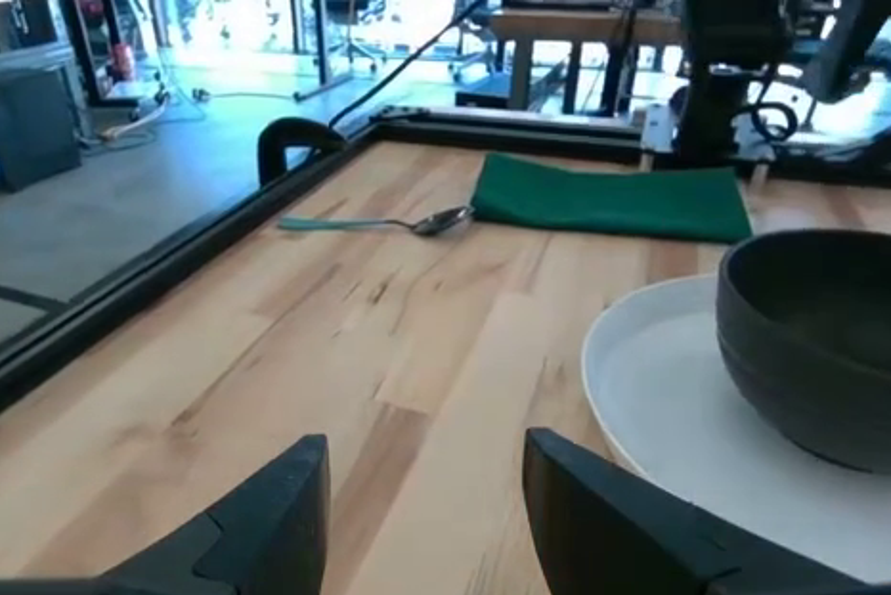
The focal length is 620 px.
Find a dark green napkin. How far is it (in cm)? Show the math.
Position in the image: (608, 198)
Edge pixels: (474, 189), (745, 207)
Apparent size = sqrt((745 - 474)**2 + (207 - 189)**2) = 272 px
Physical size ~ 23.2 cm
Depth = focal length * physical size / apparent size = 620 * 23.2 / 272 = 52.9 cm
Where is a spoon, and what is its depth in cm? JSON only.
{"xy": [389, 222], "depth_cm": 54.8}
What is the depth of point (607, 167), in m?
0.662
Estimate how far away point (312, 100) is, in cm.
442.9
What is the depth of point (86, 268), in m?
2.446
